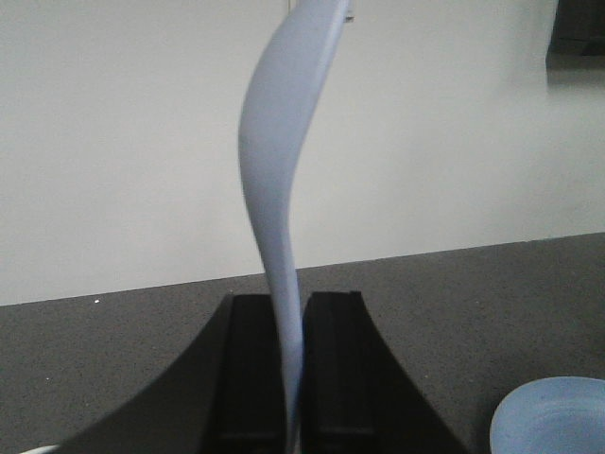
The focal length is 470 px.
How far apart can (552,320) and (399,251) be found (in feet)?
0.77

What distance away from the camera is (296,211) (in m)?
0.69

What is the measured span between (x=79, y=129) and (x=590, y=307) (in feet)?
2.29

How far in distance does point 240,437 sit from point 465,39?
26.65 inches

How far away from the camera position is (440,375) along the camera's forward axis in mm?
517

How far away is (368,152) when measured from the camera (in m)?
0.68

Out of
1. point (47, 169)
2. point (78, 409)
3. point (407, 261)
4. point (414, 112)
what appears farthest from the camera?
point (407, 261)

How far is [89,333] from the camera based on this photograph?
1.921ft

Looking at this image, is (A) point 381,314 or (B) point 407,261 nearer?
(A) point 381,314

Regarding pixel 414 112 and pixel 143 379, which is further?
pixel 414 112

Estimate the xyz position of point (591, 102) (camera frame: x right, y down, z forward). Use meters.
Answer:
(0.466, -0.161, 0.730)

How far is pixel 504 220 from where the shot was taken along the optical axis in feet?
2.57

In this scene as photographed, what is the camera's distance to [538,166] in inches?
29.70

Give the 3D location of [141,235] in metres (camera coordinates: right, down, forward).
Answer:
(-0.206, 0.039, 0.647)

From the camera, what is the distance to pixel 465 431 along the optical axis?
447mm

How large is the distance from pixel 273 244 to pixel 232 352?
0.072 feet

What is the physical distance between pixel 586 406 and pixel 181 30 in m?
0.59

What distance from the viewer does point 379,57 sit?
0.62m

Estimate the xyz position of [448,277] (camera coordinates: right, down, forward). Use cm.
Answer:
(23.6, 10.6, 70.1)

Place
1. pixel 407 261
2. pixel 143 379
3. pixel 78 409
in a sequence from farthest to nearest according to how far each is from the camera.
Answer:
pixel 407 261 → pixel 143 379 → pixel 78 409

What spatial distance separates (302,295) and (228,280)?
0.381 ft

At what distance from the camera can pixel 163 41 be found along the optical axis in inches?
21.98

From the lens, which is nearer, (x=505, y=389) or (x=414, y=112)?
(x=505, y=389)
